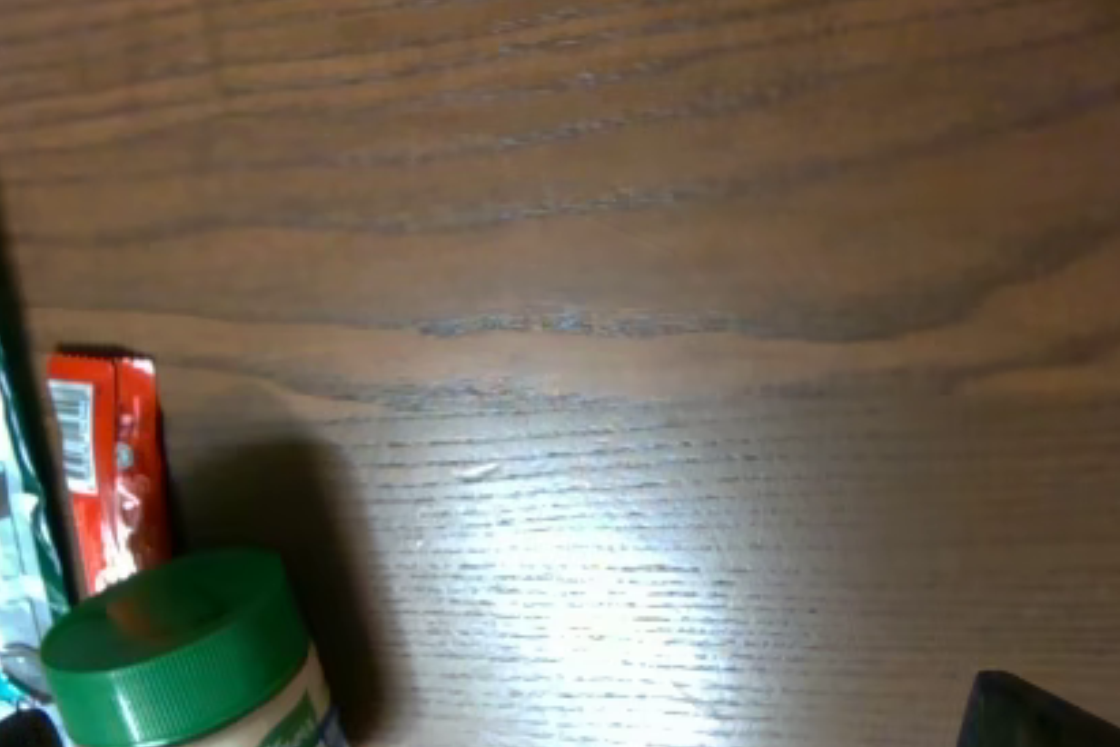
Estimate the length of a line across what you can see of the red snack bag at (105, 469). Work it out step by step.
Real span ≈ 3.1 cm
Opposite edges: (63, 475), (163, 461)
Span in pixels = √((163 − 63)² + (475 − 461)²) = 101 px
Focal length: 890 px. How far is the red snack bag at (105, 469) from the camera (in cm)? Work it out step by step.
Depth = focal length × real span / span in pixels = 890 × 3.1 / 101 = 27.3 cm
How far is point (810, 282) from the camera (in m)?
0.196
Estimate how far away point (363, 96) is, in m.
0.207
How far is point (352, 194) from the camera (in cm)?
21.6
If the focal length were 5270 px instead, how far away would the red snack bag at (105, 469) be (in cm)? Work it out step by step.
Depth = focal length × real span / span in pixels = 5270 × 3.1 / 101 = 161.8 cm
